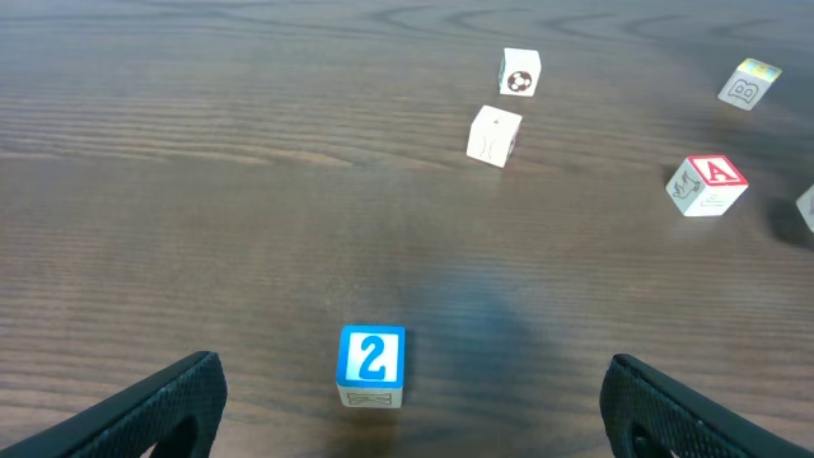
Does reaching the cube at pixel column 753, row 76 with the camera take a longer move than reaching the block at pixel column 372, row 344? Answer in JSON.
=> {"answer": "yes"}
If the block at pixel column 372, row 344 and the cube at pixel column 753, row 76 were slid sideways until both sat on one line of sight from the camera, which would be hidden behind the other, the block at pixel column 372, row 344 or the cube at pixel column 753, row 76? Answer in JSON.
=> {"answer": "the cube"}
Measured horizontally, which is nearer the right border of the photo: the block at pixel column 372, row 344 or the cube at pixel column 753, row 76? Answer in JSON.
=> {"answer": "the cube"}
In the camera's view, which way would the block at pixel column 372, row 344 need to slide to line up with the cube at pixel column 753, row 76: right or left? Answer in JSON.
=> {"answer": "right"}
